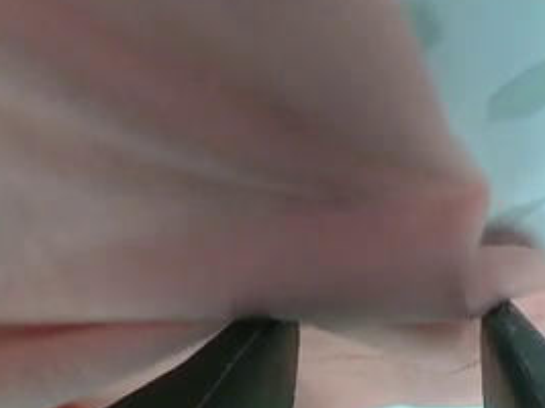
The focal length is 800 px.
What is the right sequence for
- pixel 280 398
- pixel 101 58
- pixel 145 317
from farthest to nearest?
1. pixel 145 317
2. pixel 280 398
3. pixel 101 58

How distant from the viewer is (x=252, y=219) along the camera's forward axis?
0.13 meters

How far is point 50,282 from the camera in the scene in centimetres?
13.9

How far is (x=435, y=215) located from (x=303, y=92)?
1.42 inches

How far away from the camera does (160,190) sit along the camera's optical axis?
0.414 feet

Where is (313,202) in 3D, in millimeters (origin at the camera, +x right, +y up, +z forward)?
(7, 0, 132)

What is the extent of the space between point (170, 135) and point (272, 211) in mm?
23

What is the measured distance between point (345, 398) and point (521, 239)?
5.9 cm

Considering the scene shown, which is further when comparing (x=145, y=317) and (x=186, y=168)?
(x=145, y=317)

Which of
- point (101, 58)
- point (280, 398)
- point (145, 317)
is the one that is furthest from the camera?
point (145, 317)

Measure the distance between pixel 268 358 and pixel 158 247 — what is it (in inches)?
1.13

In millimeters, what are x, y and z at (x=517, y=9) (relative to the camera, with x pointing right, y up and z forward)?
(34, 27, 105)

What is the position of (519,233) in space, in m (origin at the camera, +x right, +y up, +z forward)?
(0.047, -0.006, 0.149)

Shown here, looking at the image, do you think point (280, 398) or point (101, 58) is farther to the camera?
point (280, 398)

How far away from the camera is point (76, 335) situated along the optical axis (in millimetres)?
152

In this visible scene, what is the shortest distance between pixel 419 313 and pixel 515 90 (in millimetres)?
50

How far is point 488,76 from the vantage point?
0.12 metres

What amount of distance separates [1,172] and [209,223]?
3.2 cm

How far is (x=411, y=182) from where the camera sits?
0.13m

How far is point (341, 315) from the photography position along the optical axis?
147 mm

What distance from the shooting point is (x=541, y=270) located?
0.494 feet

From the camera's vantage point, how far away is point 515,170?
0.13 metres
